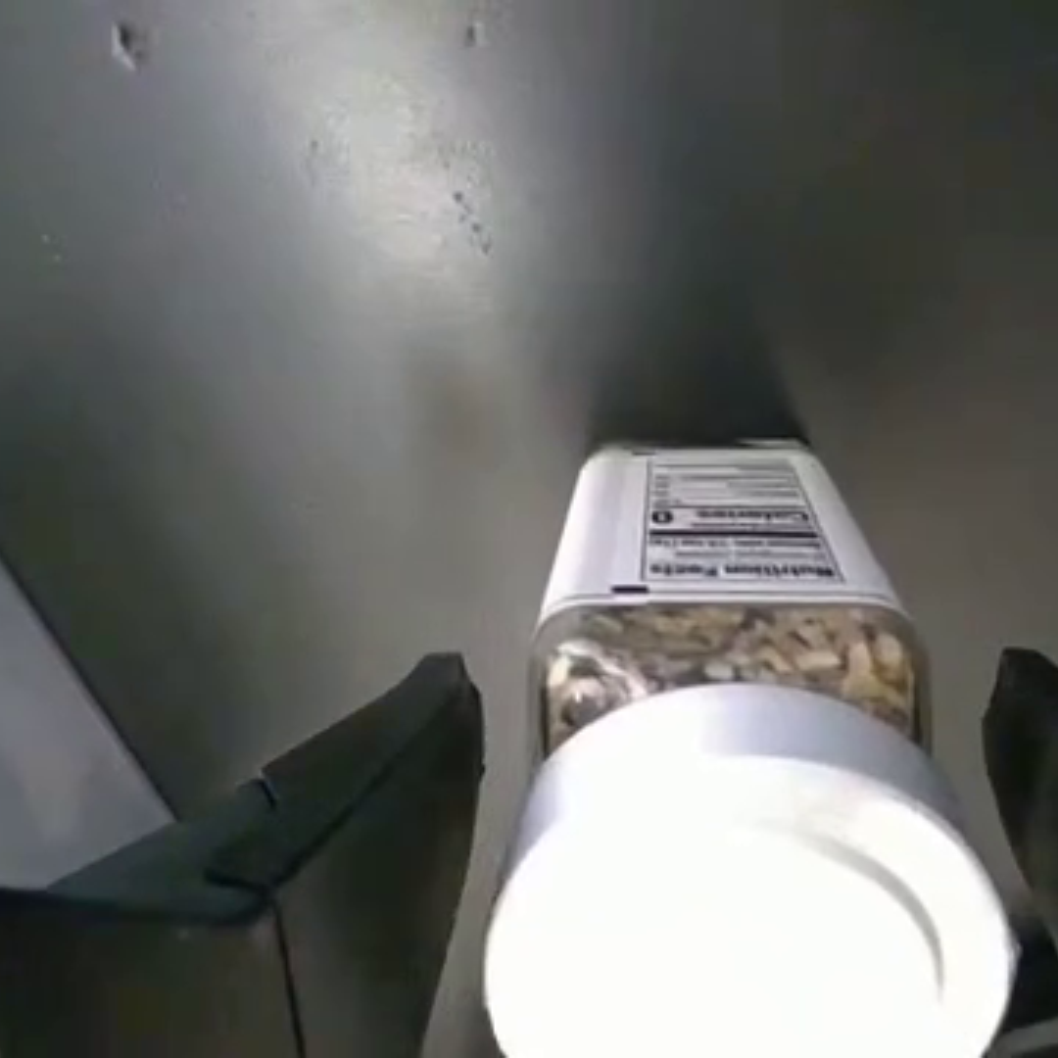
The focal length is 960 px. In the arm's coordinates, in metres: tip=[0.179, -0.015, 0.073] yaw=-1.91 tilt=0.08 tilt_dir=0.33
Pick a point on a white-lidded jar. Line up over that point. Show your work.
White-lidded jar: pixel (727, 794)
Where the gripper would land: (731, 711)
Gap right in the image: about -0.001 m
Gap up in the image: about 0.007 m (measured parallel to the ground, though from here the point appears below the landing spot)
Image right, in the arm's axes = (cos(yaw), sin(yaw)) = (cos(-1.91), sin(-1.91)) = (-0.333, -0.943)
Image up, in the arm's axes = (-sin(yaw), cos(yaw)) = (0.943, -0.333)
Move = gap right * image right + gap up * image up = -0.001 * (-0.333, -0.943) + 0.007 * (0.943, -0.333) = (0.007, -0.001) m
Goal = tip + move = (0.179, -0.015) + (0.007, -0.001) = (0.186, -0.016) m
Length of the move = sqrt(0.007^2 + (-0.001)^2) = 0.007 m
Lined up already (within 0.02 m)? 0.007 < 0.02, so yes
